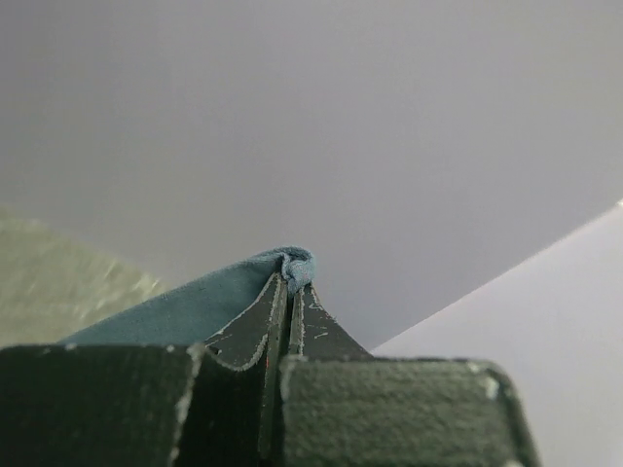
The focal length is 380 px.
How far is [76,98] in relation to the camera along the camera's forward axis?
59.9cm

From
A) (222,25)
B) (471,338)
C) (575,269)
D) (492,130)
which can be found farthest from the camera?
(471,338)

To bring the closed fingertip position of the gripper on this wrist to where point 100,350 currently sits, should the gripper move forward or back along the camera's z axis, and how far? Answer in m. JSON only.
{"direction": "back", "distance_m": 0.115}

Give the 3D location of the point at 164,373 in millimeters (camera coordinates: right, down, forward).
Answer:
(-12, 12, 32)

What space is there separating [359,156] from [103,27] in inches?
18.22

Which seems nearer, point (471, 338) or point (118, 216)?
point (118, 216)

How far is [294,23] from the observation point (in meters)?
0.572

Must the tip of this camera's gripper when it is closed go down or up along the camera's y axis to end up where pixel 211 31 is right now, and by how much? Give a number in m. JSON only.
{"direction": "up", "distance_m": 0.323}

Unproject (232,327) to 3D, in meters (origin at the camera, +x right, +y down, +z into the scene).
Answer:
(-0.019, 0.022, 0.091)

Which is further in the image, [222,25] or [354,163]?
[354,163]

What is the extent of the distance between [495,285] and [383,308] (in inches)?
12.17

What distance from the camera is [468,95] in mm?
685

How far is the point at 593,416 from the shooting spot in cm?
75.2

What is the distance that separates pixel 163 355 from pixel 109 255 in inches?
34.90

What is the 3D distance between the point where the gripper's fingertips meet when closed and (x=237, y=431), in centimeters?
9.6

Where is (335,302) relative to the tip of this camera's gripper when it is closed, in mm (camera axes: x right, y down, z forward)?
(74, 159, 873)

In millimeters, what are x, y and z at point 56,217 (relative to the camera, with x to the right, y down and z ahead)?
(-493, -36, 735)

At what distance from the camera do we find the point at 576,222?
94.4 centimetres

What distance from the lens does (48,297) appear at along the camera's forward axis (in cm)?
68.7

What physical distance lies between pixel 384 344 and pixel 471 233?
0.465 m

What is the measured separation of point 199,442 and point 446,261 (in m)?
1.005

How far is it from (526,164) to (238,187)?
23.82 inches

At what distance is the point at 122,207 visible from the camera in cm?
74.0

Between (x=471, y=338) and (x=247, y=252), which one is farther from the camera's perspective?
(x=471, y=338)

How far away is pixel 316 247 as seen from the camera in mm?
882

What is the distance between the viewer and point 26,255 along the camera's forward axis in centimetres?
70.5

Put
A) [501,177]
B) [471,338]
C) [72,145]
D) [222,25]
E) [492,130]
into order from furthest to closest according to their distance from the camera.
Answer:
[471,338] > [501,177] > [492,130] > [72,145] > [222,25]
